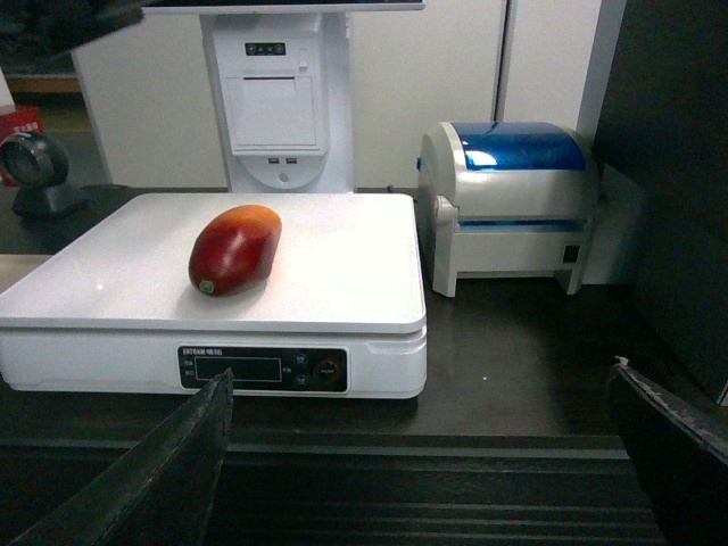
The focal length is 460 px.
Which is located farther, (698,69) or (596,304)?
(596,304)

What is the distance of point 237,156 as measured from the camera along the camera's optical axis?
64.2 centimetres

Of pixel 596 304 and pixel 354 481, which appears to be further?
pixel 596 304

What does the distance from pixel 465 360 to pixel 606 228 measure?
22.8 centimetres

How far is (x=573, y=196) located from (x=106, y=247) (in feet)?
1.547

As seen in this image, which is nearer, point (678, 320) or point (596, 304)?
point (678, 320)

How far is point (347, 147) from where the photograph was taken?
2.087 ft

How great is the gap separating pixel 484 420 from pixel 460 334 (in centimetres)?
11.8

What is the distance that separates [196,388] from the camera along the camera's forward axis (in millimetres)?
361

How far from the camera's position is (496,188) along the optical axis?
463 mm

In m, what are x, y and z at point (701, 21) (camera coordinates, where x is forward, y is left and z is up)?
(0.331, -0.238, 0.190)

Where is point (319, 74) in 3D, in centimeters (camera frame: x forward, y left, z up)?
(55.2, 6.3, 25.2)

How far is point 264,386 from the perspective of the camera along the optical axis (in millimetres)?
358

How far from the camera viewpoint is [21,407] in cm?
38.8

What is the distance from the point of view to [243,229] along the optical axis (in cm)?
36.4

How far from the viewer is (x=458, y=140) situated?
49.9cm

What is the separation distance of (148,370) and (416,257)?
249 mm

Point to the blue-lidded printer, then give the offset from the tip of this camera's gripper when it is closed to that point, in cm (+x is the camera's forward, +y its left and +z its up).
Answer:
(512,205), offset (36.6, -13.5, 10.2)
